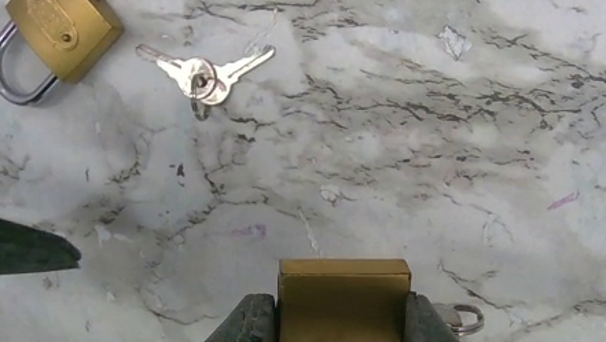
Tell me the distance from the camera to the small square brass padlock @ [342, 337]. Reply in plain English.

Roughly 143 millimetres from the viewpoint.

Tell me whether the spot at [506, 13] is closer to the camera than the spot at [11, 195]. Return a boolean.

true

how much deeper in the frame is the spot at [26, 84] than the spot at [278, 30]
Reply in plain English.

36 millimetres.

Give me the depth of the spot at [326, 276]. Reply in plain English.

Maybe 135 millimetres.

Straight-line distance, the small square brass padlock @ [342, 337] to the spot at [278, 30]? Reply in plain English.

Approximately 122 millimetres.

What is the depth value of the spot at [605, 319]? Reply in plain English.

About 197 millimetres from the camera.

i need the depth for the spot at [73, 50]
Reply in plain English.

236 millimetres, roughly.

